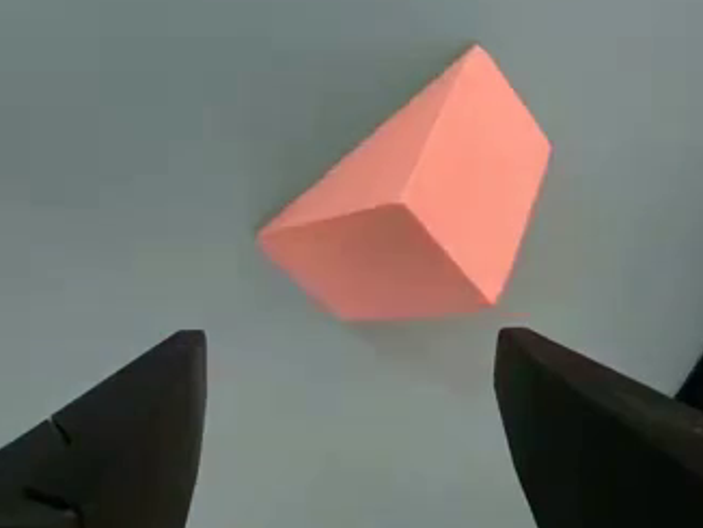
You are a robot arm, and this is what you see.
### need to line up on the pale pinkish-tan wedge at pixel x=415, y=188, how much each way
Needs 9 mm right and 23 mm up to point at the pale pinkish-tan wedge at pixel x=415, y=188.

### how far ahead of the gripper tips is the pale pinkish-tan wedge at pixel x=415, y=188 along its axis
That'd be 19 mm.

